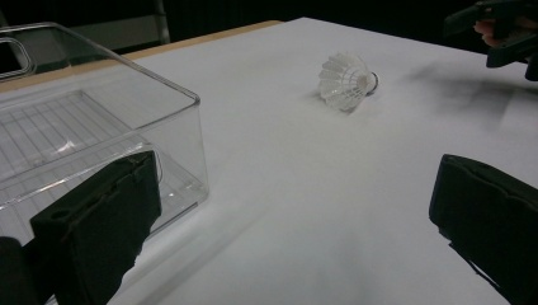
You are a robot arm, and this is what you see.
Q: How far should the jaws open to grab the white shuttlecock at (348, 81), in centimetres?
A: 5.7
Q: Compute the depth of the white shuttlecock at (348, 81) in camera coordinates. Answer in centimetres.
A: 31.7
